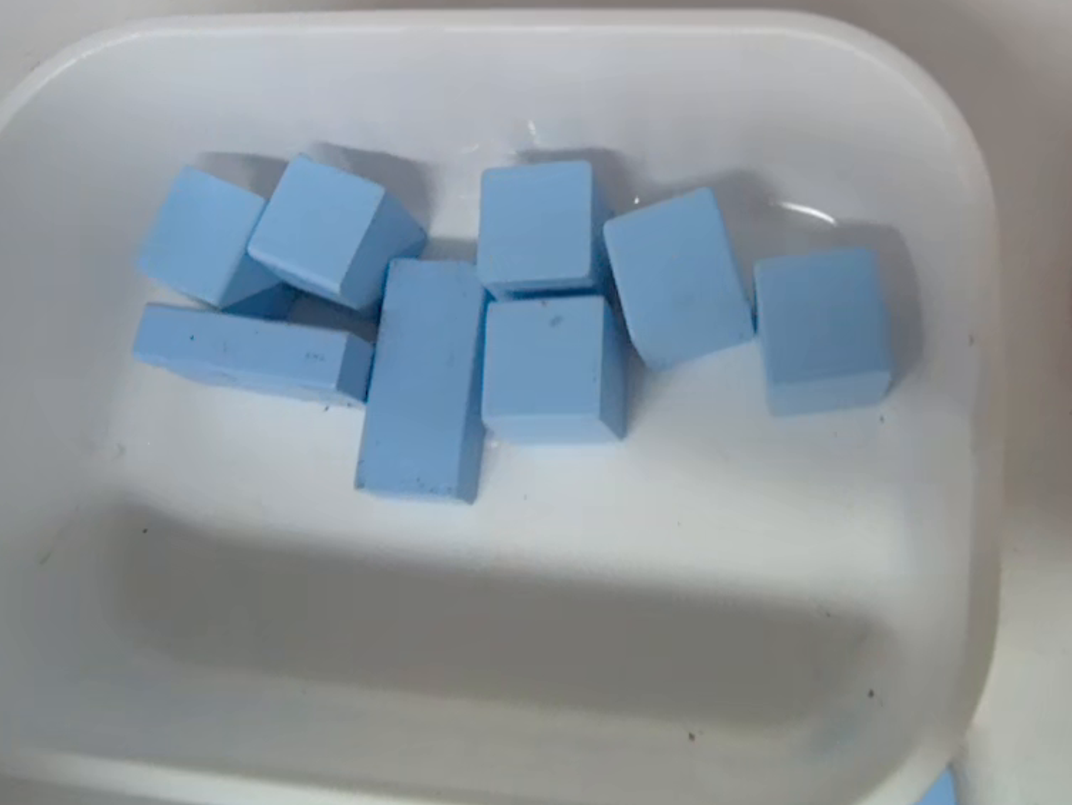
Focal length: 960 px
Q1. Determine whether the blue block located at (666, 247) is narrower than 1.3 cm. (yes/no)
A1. no

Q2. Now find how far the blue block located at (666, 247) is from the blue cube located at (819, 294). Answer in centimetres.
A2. 3.9 cm

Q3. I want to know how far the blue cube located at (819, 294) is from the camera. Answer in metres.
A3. 0.231 m

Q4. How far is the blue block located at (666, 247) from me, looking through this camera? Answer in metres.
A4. 0.239 m

